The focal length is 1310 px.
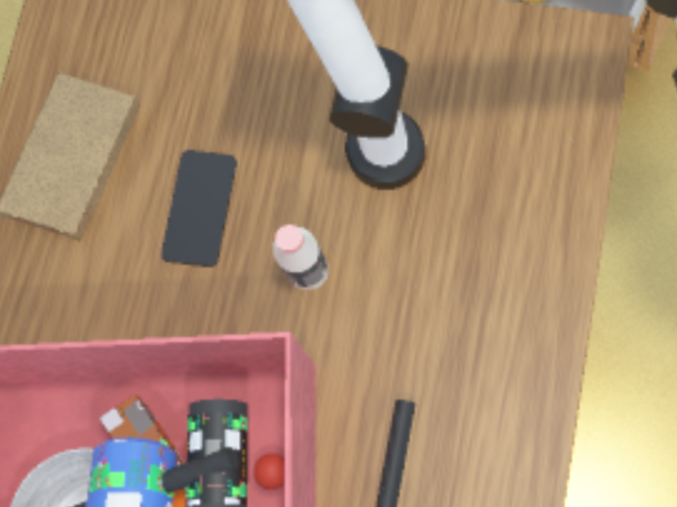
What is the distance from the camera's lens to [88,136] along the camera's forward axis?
169.6cm

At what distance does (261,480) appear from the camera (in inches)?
60.10

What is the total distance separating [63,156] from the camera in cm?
169.3

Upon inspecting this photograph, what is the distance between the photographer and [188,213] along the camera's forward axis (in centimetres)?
166.9

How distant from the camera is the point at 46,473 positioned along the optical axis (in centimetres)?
155.9

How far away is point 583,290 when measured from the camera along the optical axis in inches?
62.08

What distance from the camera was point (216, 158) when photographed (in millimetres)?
1686

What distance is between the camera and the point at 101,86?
171.5cm

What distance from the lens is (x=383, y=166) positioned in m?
1.623
